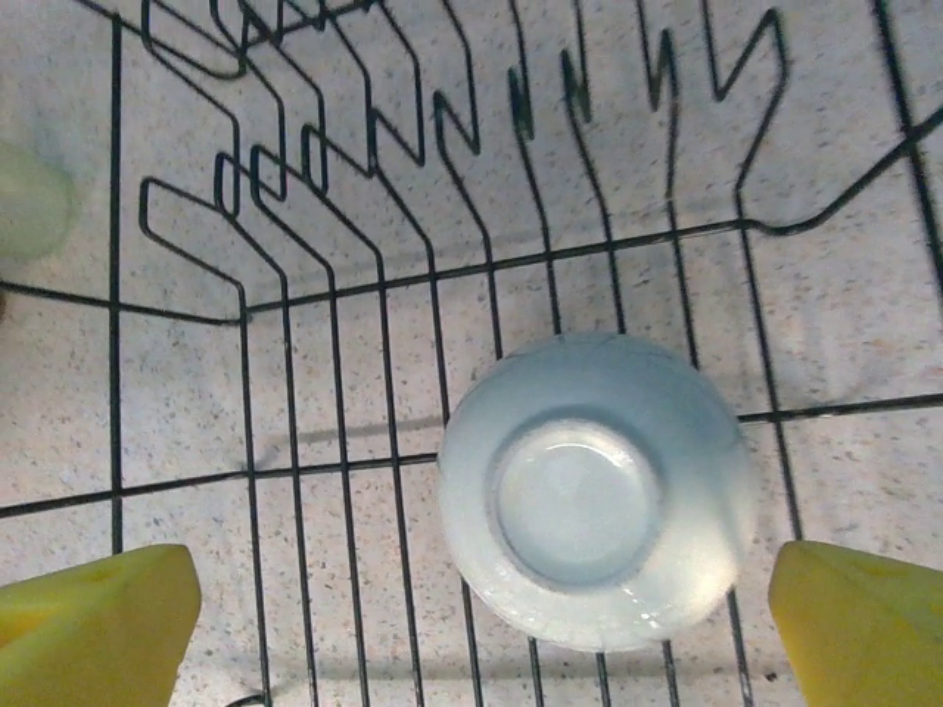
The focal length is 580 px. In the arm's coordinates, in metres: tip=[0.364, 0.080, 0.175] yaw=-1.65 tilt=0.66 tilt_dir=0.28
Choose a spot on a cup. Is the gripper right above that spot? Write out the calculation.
Cup: at (597, 494)
Spot straight below the gripper: (551, 519)
Offset right in the picture ≈ 0.012 m
Offset up in the picture ≈ 0.007 m
Picture right, in the arm's axes = (cos(yaw), sin(yaw)) = (cos(-1.65), sin(-1.65)) = (-0.079, -0.997)
Picture up, in the arm's axes = (-sin(yaw), cos(yaw)) = (0.997, -0.079)
Move = offset right × picture right + offset up × picture up = 0.012 × (-0.079, -0.997) + 0.007 × (0.997, -0.079) = (0.006, -0.013) m
Target = tip + move = (0.364, 0.080) + (0.006, -0.013) = (0.370, 0.067) m
Length of the move = √(0.006² + (-0.013)²) = 0.014 m
Lined up (within 0.02 m)? 0.014 < 0.02, so yes
